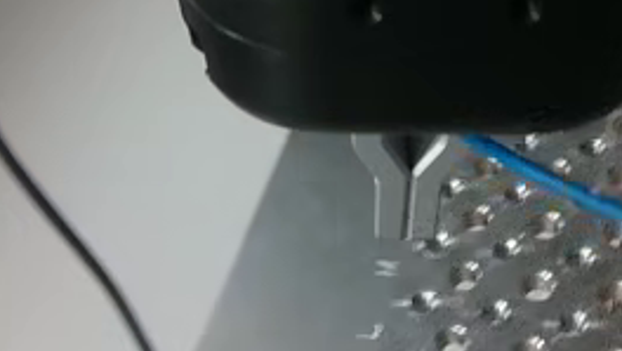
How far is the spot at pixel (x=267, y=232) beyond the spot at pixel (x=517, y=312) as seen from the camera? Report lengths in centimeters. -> 3.9 centimetres
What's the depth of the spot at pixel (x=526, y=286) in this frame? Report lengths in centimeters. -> 19.3 centimetres
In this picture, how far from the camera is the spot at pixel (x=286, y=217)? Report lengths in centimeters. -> 23.0 centimetres
